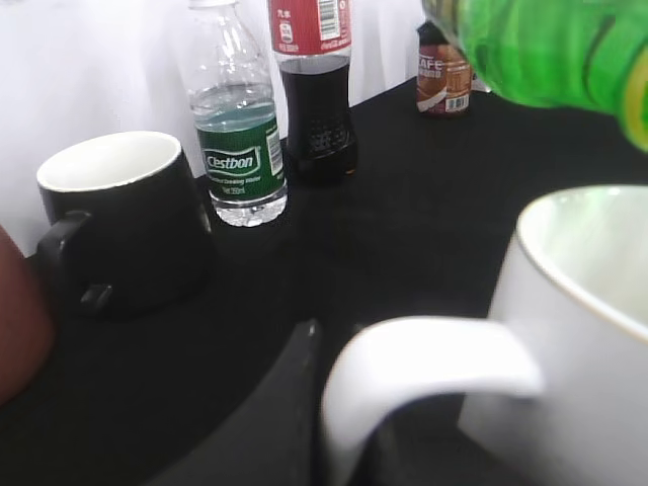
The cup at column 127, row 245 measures 9 cm across.
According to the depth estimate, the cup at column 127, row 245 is 26 cm from the camera.
